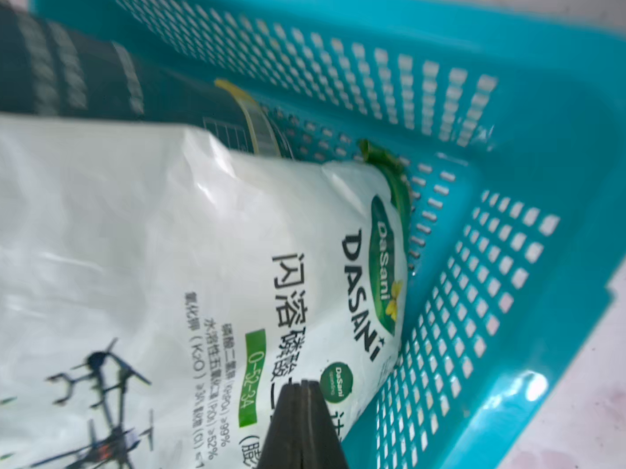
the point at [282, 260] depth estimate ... 12 cm
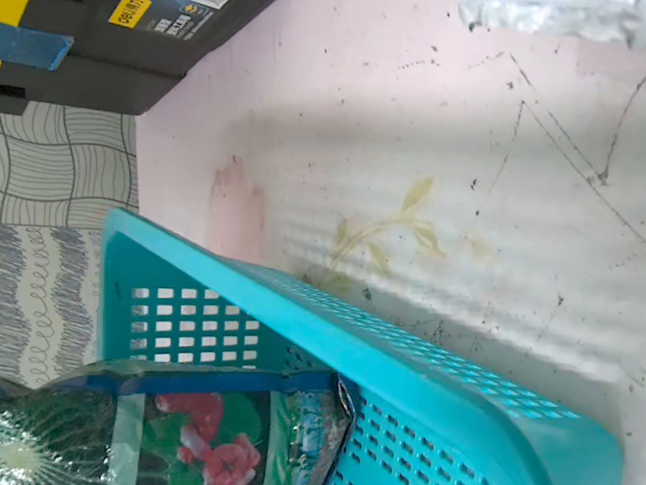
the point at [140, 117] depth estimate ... 70 cm
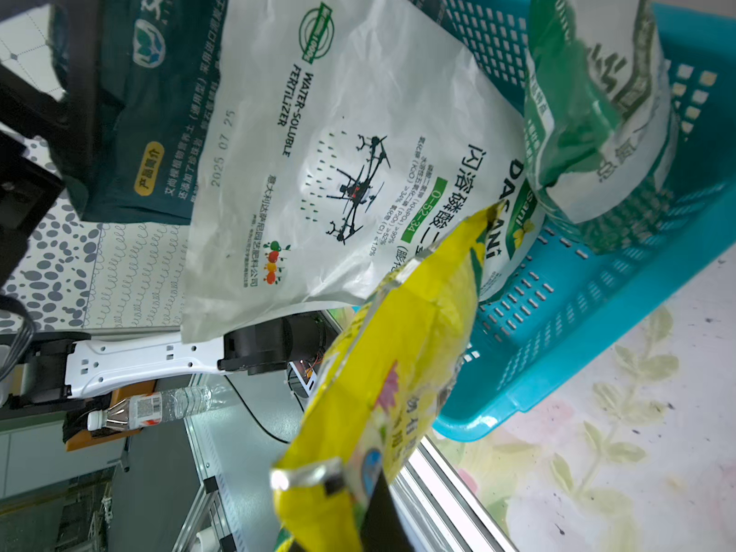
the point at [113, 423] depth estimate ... 60 cm
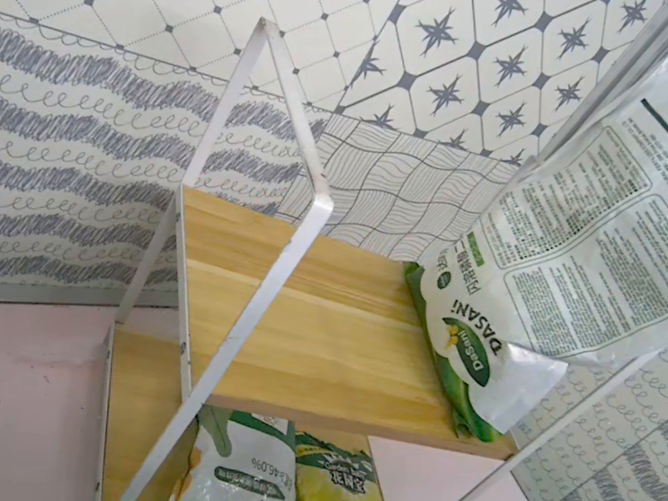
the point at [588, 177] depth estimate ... 50 cm
